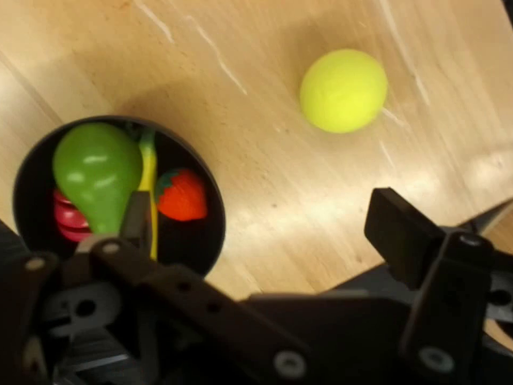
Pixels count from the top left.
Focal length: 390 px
Query: If the image were rotated 180 degrees, which side of the red strawberry at 183,194 would the yellow-green ball be on, right or left?
Result: Left
Query: Suppose someone pokes the yellow-green ball so it slides right in the picture; does it go away from the centre or toward the centre of the frame?
Result: Away from the centre
